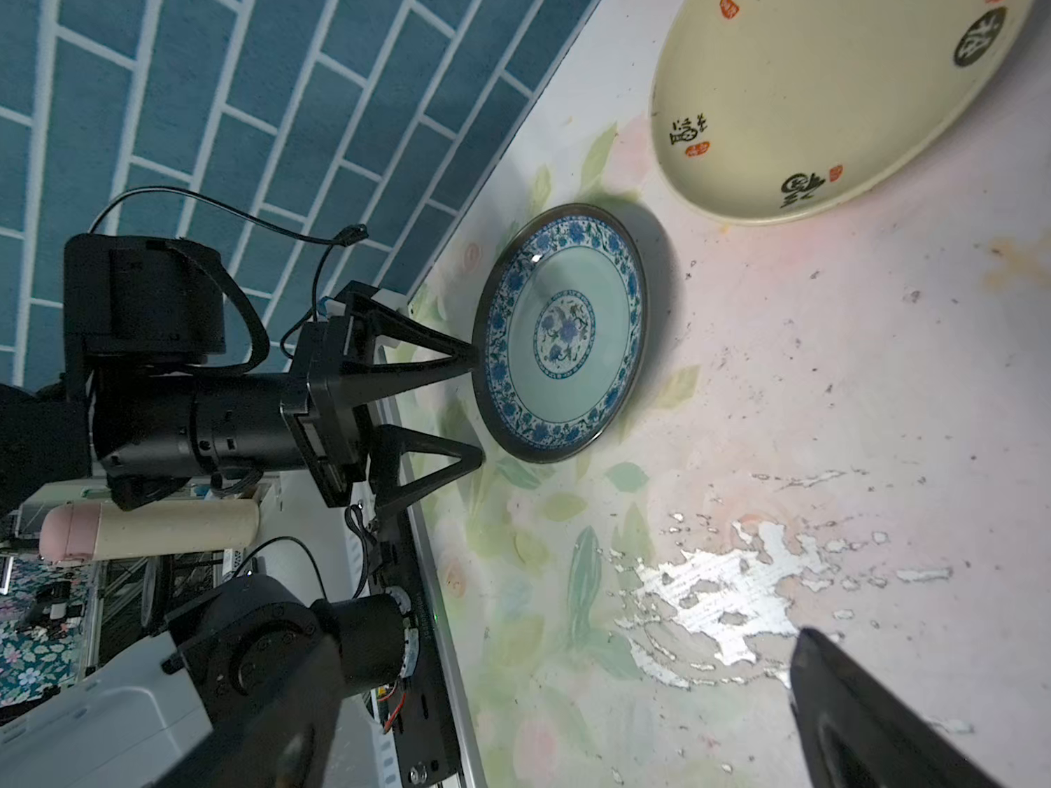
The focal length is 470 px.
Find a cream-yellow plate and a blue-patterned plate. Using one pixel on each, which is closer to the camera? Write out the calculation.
Cream-yellow plate: at (834, 79), depth: about 20.7 cm
Blue-patterned plate: at (565, 334), depth: about 29.9 cm
Comparison: 20.7 < 29.9
Answer: cream-yellow plate
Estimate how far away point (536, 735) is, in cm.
28.1
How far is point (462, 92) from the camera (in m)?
0.382
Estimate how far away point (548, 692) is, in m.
0.279
